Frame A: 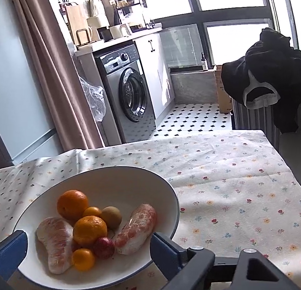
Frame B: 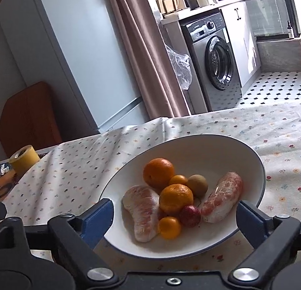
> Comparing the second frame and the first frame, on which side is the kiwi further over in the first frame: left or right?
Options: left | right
left
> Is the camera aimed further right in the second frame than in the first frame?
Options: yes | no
no
